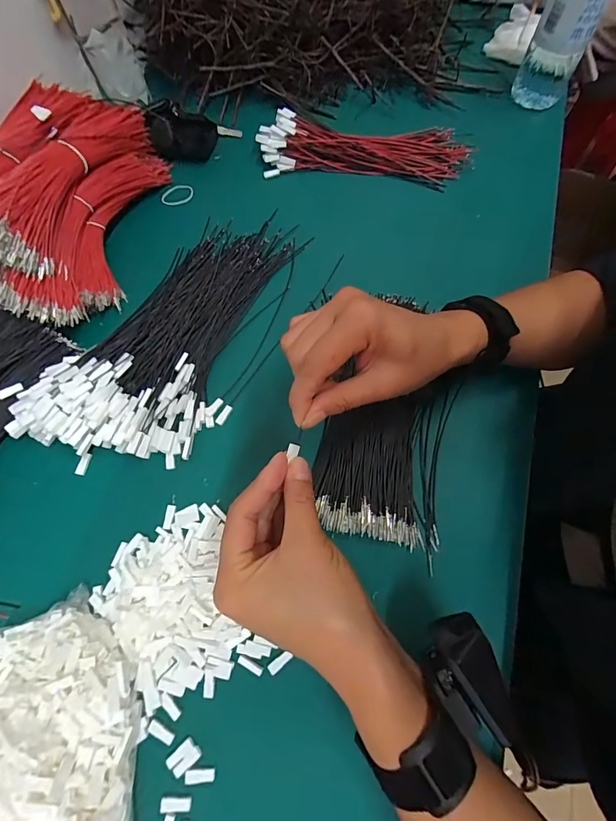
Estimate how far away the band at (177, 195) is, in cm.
49.2
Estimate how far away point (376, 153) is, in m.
0.485
